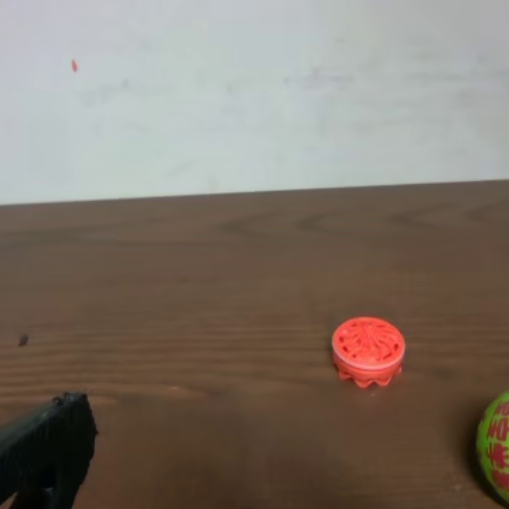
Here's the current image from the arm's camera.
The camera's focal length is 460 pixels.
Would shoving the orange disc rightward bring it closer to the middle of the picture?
no
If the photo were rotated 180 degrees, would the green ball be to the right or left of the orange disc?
left
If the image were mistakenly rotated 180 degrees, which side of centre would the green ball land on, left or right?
left
